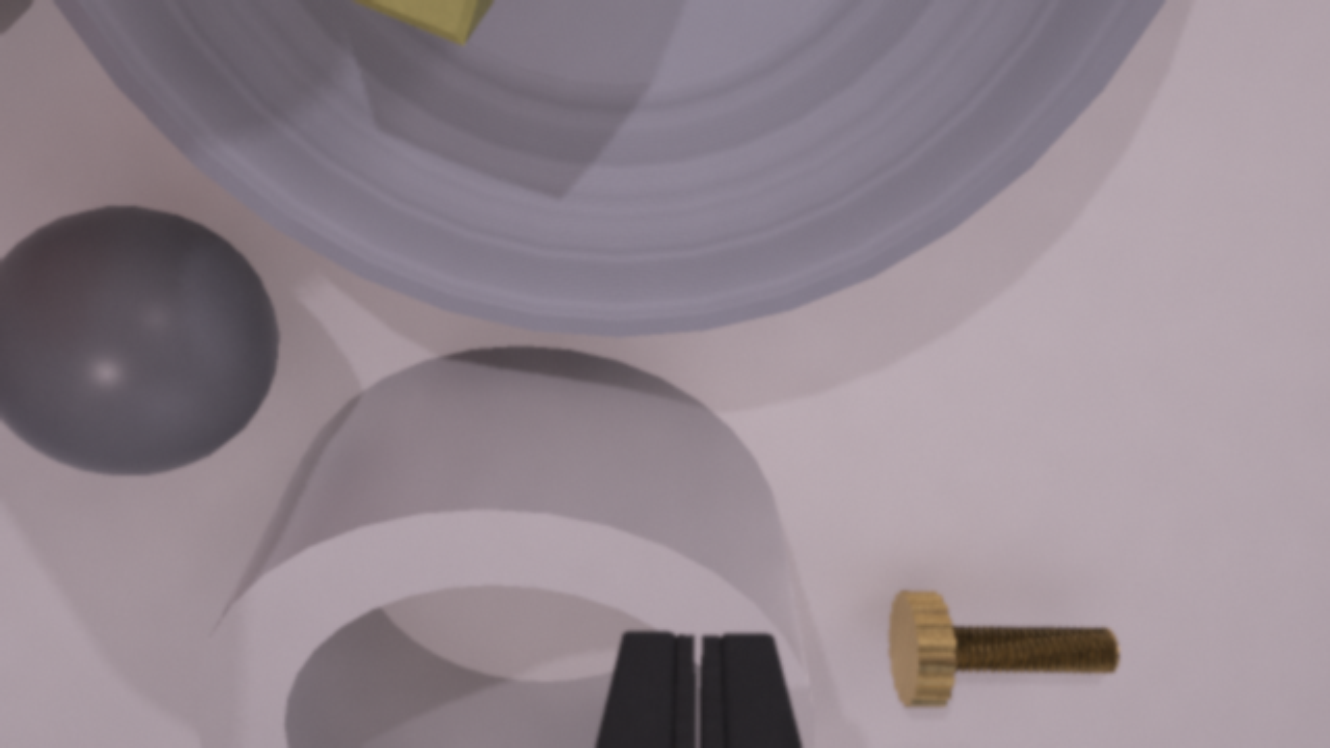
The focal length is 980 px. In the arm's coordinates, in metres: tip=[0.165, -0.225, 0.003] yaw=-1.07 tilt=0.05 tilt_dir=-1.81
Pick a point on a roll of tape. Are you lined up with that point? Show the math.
Roll of tape: at (487, 510)
Where the gripper would land: (677, 322)
Gap right in the image: about -0.029 m
Gap up in the image: about -0.005 m
Image right, in the arm's axes = (cos(yaw), sin(yaw)) = (cos(-1.07), sin(-1.07)) = (0.480, -0.877)
Image up, in the arm's axes = (-sin(yaw), cos(yaw)) = (0.877, 0.480)
Move = gap right * image right + gap up * image up = -0.029 * (0.480, -0.877) + (-0.005) * (0.877, 0.480) = (-0.018, 0.023) m
Goal = tip + move = (0.165, -0.225) + (-0.018, 0.023) = (0.147, -0.202) m
Length of the move = sqrt((-0.018)^2 + 0.023^2) = 0.029 m
Lined up (within 0.02 m)? 0.029 >= 0.02, so no
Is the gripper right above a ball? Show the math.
Ball: at (131, 341)
Where the gripper would land: (677, 322)
Gap right in the image: about -0.078 m
Gap up in the image: about 0.019 m
Image right, in the arm's axes = (cos(yaw), sin(yaw)) = (cos(-1.07), sin(-1.07)) = (0.480, -0.877)
Image up, in the arm's axes = (-sin(yaw), cos(yaw)) = (0.877, 0.480)
Move = gap right * image right + gap up * image up = -0.078 * (0.480, -0.877) + 0.019 * (0.877, 0.480) = (-0.021, 0.078) m
Goal = tip + move = (0.165, -0.225) + (-0.021, 0.078) = (0.144, -0.147) m
Length of the move = sqrt((-0.021)^2 + 0.078^2) = 0.081 m
Lined up (within 0.02 m)? 0.081 >= 0.02, so no
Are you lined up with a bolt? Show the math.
Bolt: at (992, 649)
Where the gripper would land: (677, 322)
Gap right in the image: about 0.066 m
Gap up in the image: about -0.070 m
Image right, in the arm's axes = (cos(yaw), sin(yaw)) = (cos(-1.07), sin(-1.07)) = (0.480, -0.877)
Image up, in the arm's axes = (-sin(yaw), cos(yaw)) = (0.877, 0.480)
Move = gap right * image right + gap up * image up = 0.066 * (0.480, -0.877) + (-0.070) * (0.877, 0.480) = (-0.030, -0.091) m
Goal = tip + move = (0.165, -0.225) + (-0.030, -0.091) = (0.135, -0.316) m
Length of the move = sqrt((-0.030)^2 + (-0.091)^2) = 0.096 m
Lined up (within 0.02 m)? 0.096 >= 0.02, so no
